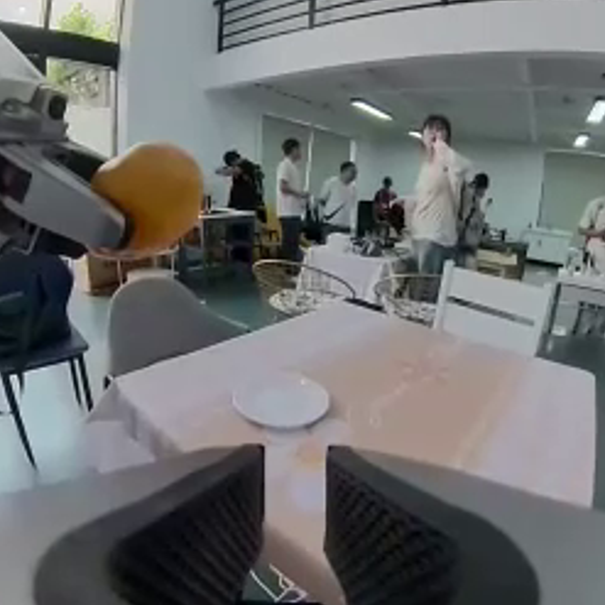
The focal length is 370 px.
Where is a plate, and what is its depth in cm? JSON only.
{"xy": [282, 400], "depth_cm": 58.5}
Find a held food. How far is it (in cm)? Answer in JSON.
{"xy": [153, 194], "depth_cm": 20.7}
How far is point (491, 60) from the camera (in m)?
3.176
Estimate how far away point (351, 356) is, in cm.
76.1
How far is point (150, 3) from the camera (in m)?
3.896
